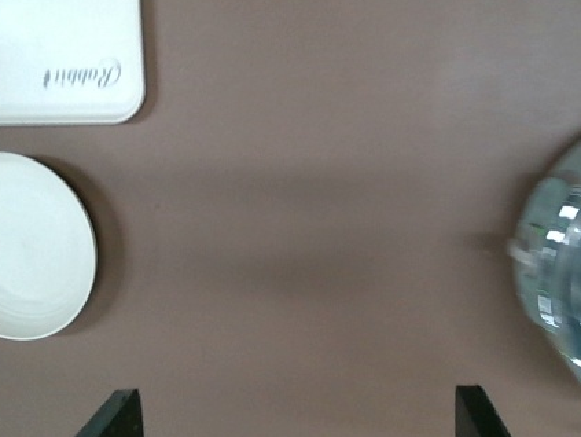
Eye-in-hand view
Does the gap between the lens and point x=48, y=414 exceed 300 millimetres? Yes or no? yes
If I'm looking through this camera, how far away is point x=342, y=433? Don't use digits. five hundred forty-one millimetres
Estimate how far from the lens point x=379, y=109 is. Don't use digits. four hundred seventy-three millimetres
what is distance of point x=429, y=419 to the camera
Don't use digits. five hundred fifteen millimetres
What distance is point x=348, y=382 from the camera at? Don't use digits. five hundred thirty millimetres
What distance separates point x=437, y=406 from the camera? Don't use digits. five hundred ten millimetres
